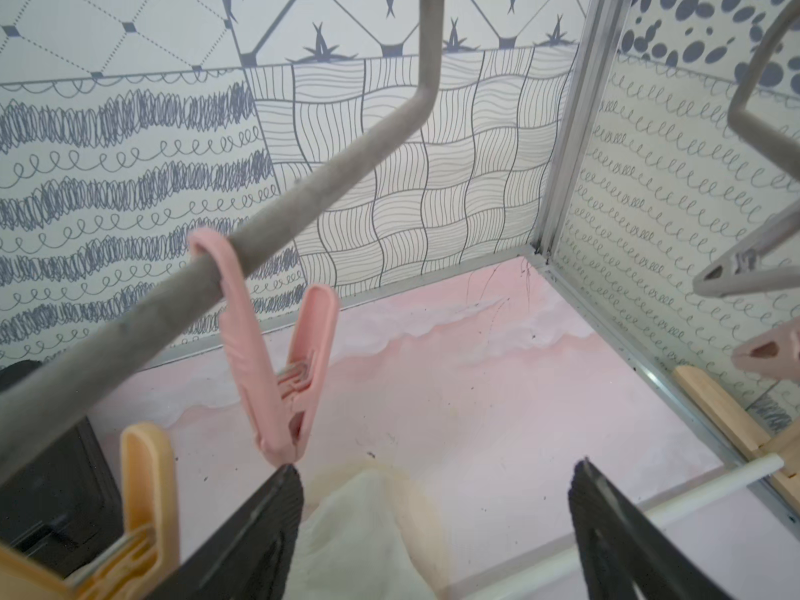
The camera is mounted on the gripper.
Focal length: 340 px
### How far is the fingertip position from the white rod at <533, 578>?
~24.1 cm

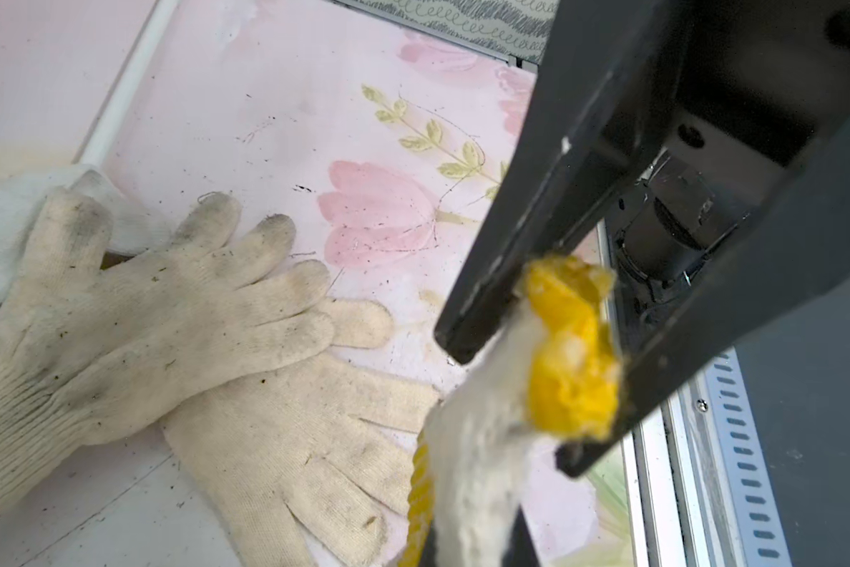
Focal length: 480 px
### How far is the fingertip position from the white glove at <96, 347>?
~27.0 cm

